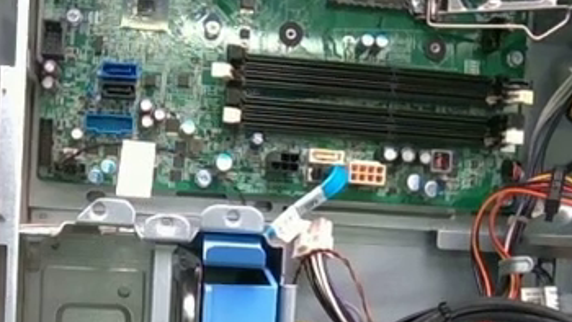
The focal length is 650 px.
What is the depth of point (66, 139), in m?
0.309
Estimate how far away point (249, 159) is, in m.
0.319
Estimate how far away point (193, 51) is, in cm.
31.4
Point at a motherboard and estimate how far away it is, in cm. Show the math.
Pixel: (250, 20)
Endpoints: (42, 14), (527, 32)
Span in pixels = sqrt((527 - 42)**2 + (32 - 14)**2) = 485 px
Real span ~ 24.4 cm
Distance = focal length * real span / span in pixels = 650 * 24.4 / 485 = 32.7 cm
